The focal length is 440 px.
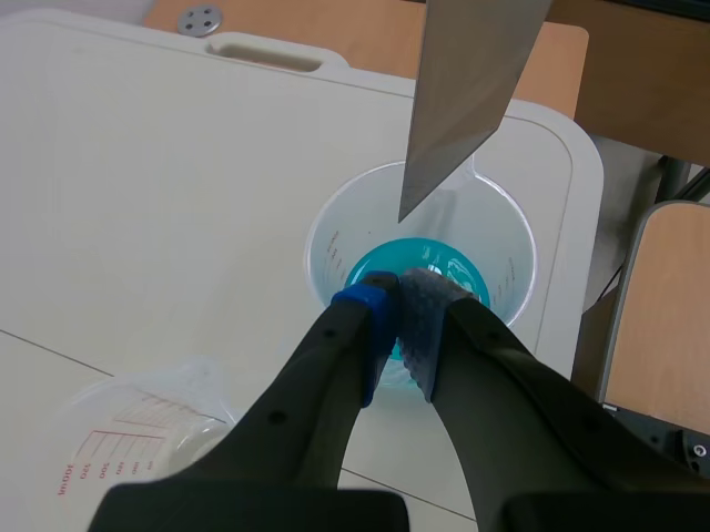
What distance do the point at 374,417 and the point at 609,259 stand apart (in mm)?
1167

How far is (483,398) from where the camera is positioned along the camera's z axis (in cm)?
8.8

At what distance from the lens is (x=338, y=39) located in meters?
0.684

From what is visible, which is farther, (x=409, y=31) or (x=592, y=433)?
(x=409, y=31)

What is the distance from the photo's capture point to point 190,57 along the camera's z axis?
0.368 meters

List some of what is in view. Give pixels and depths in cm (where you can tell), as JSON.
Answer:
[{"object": "blue solution beaker", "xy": [333, 238]}, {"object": "empty beaker", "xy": [144, 427]}, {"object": "wooden chair", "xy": [666, 299], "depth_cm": 46.3}]

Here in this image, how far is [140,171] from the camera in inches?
12.71

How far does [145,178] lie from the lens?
320mm

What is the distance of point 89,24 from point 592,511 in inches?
20.11

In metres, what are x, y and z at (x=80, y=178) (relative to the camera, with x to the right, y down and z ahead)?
(-0.210, -0.072, 0.326)

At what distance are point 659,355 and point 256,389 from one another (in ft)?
1.352

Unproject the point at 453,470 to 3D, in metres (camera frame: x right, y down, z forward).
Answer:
(0.048, 0.100, 0.222)

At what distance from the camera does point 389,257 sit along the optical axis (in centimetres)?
24.6

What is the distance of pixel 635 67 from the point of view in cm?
80.8

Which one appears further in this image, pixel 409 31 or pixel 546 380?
pixel 409 31

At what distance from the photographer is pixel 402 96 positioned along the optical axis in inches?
12.89

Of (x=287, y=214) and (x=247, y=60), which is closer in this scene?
(x=287, y=214)

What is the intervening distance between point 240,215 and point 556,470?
268 millimetres
